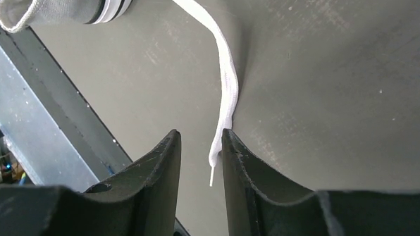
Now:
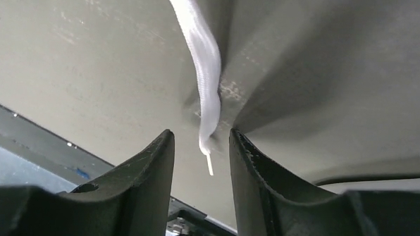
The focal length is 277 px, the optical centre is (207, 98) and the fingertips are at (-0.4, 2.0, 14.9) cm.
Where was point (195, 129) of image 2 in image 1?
[210, 145]
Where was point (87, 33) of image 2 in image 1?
[165, 58]
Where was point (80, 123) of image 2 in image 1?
[131, 123]
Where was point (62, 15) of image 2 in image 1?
[156, 44]
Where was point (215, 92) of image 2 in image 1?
[230, 117]
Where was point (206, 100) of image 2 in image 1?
[223, 120]
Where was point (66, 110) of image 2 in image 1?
[126, 110]
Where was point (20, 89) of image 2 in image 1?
[103, 86]
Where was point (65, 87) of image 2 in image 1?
[135, 92]
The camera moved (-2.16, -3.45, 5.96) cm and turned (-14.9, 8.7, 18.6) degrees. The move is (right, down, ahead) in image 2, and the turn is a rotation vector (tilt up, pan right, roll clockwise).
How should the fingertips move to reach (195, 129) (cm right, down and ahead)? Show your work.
In image 1: (210, 145)
Lens distortion: small
Corrected for the turn = (210, 145) rotated by (14.9, -8.7, -18.6) degrees = (172, 77)
Disparity in y = 77 - 129 = -52 px
Pixels from centre = 77 - 98 = -21 px
Depth = (focal length * move down - pixels from centre * move ahead) / disparity = (277 * (-3.45) - (-21) * 5.96) / (-52) = (-955.65 - (-125.16)) / (-52) = -830.49 / (-52) = 16.0 cm
Right of the camera = (x - centre x) * depth / focal length = (195 - 207) * 16.0 / 277 = -0.7 cm
Down from the camera = (y - centre y) * depth / focal length = (129 - 98) * 16.0 / 277 = 1.8 cm
From the fingertips = (right, down, depth) - fingertips = (-0.7, 1.8, 16.0) - (-0.4, 2.0, 14.9) = (-0.3, -0.2, 1.1) cm
If I closed now, would that point be between the fingertips? maybe
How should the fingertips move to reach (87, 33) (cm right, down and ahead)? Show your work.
In image 1: (165, 58)
Lens distortion: small
Corrected for the turn = (165, 58) rotated by (14.9, -8.7, -18.6) degrees = (92, 3)
Disparity in y = 3 - 33 = -30 px
Pixels from centre = 3 - 98 = -95 px
Depth = (focal length * move down - pixels from centre * move ahead) / disparity = (277 * (-3.45) - (-95) * 5.96) / (-30) = (-955.65 - (-566.2)) / (-30) = -389.45 / (-30) = 13.0 cm
Right of the camera = (x - centre x) * depth / focal length = (87 - 207) * 13.0 / 277 = -5.6 cm
Down from the camera = (y - centre y) * depth / focal length = (33 - 98) * 13.0 / 277 = -3.1 cm
From the fingertips = (right, down, depth) - fingertips = (-5.6, -3.1, 13.0) - (-0.4, 2.0, 14.9) = (-5.2, -5.1, -1.9) cm
If I closed now, would that point be between the fingertips? no
